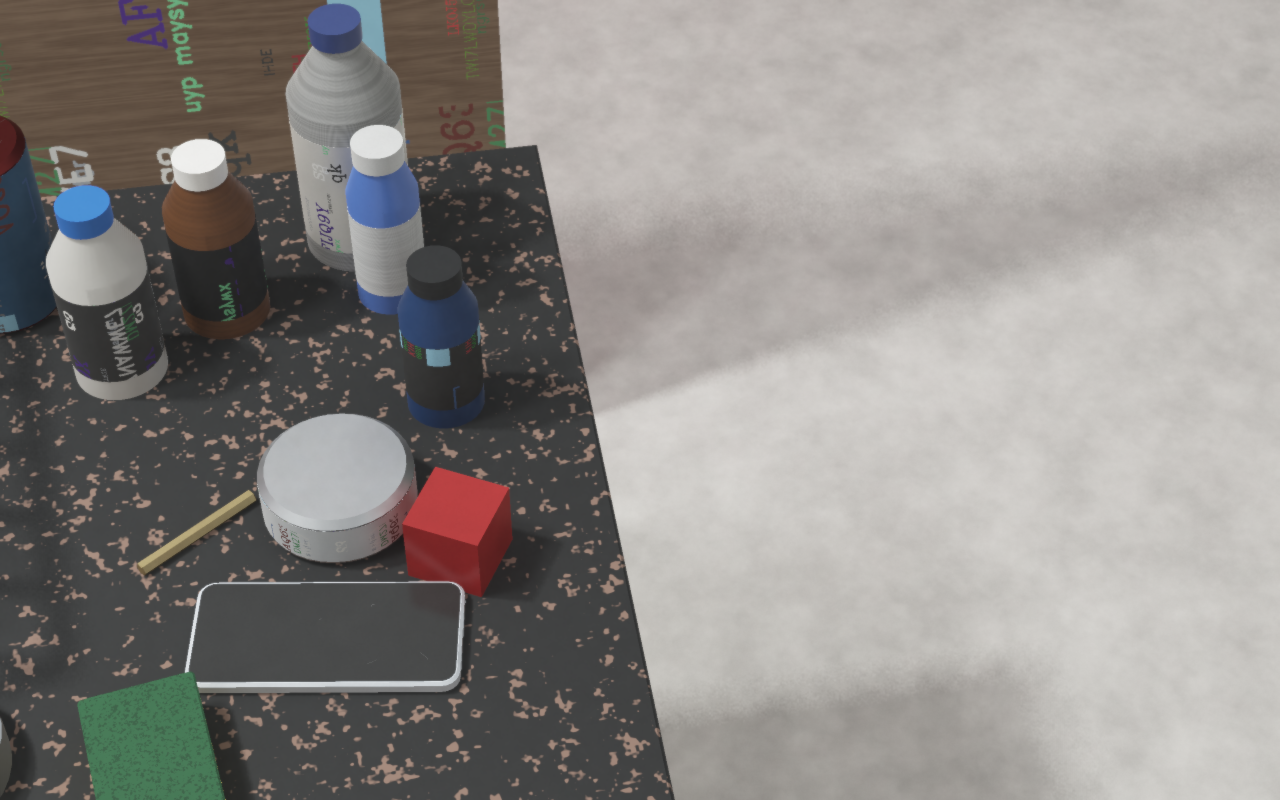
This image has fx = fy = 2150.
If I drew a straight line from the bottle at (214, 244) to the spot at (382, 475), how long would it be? Roughly 0.18 m in a straight line.
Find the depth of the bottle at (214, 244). I'd say 1.23 m.
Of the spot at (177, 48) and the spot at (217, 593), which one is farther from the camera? The farther one is the spot at (177, 48).
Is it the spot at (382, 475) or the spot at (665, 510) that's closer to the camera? The spot at (382, 475) is closest.
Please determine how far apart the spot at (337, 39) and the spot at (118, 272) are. Just about 0.18 m.
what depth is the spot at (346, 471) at That's 1.16 m.
